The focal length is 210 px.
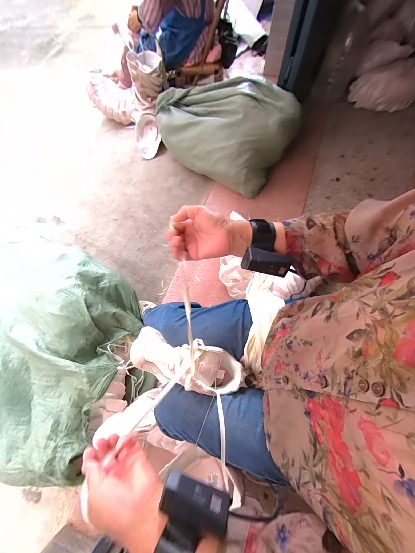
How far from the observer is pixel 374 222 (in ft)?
0.88

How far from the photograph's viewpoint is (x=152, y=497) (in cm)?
23.3

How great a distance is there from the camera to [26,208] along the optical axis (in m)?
1.34

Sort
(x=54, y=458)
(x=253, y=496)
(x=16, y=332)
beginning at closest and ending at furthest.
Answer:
(x=253, y=496) < (x=54, y=458) < (x=16, y=332)

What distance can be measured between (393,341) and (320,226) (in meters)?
0.18

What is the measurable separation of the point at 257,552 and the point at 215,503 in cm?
5.9

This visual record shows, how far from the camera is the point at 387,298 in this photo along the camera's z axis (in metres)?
0.20

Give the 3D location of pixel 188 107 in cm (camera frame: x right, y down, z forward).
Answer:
(-10.1, -88.2, 108.5)

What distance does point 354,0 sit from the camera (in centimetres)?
100.5

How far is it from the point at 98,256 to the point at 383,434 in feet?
3.96

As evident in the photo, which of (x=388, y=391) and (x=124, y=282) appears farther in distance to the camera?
(x=124, y=282)

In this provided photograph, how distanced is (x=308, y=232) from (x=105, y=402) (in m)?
0.80

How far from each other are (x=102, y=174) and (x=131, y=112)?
1.491 ft

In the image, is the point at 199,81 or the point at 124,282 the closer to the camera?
the point at 124,282

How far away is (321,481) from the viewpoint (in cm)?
22.9

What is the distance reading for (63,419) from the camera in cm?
64.1

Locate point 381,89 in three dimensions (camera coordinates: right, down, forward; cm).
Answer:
(112.0, -120.6, 133.9)

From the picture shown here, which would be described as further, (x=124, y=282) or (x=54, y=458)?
(x=124, y=282)

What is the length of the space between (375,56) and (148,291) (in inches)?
82.11

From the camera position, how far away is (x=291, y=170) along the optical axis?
3.943 feet

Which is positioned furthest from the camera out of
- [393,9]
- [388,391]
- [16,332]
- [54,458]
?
[393,9]

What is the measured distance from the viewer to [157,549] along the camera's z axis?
20.2 cm

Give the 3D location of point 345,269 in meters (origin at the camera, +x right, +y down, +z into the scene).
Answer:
(0.203, -0.010, 0.305)
